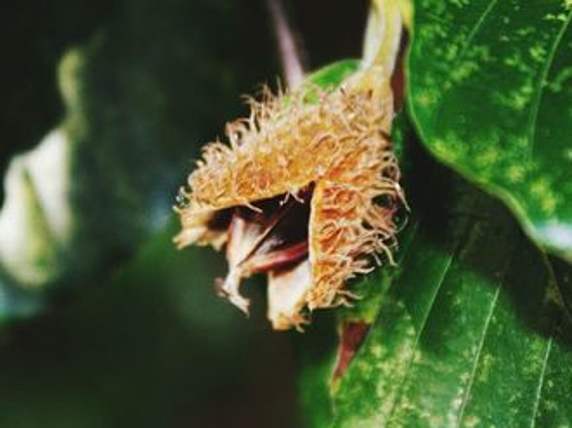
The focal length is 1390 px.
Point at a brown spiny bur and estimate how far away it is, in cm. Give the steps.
Location: (300, 194)
Endpoints: (234, 302), (380, 70)
Apparent span = sqrt((380 - 234)^2 + (302 - 70)^2) = 274 px
True span: about 2.3 cm
Distance from the camera = focal length * true span / apparent span = 1390 * 2.3 / 274 = 11.7 cm
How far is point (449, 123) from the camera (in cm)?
10.1
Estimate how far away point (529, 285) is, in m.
0.121
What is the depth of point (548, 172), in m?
0.099
